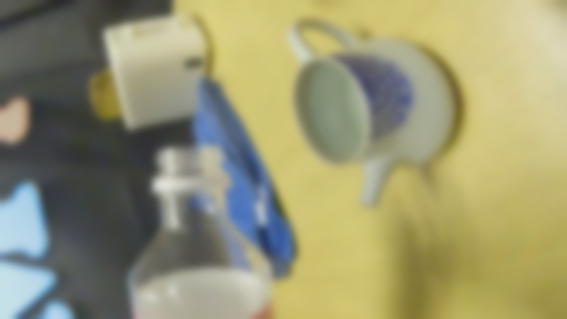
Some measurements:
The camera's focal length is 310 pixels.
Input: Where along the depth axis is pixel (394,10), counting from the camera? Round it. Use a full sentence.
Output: In this image, the depth of pixel (394,10) is roughly 0.17 meters.
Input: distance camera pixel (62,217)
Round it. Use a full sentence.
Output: Measured from the camera, pixel (62,217) is 0.48 meters away.
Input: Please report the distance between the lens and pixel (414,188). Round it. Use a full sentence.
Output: In this image, the depth of pixel (414,188) is roughly 0.21 meters.
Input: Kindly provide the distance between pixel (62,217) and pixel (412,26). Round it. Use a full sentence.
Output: The straight-line distance between pixel (62,217) and pixel (412,26) is 0.64 meters.
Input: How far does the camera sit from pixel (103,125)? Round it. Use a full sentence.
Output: In this image, the depth of pixel (103,125) is roughly 0.60 meters.
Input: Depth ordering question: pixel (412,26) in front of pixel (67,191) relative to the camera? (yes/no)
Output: Yes.
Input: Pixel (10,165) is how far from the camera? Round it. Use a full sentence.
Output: From the lens, pixel (10,165) is about 0.47 meters away.
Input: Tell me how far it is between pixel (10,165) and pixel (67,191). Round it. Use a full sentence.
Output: A straight line from pixel (10,165) to pixel (67,191) would be 0.17 meters long.
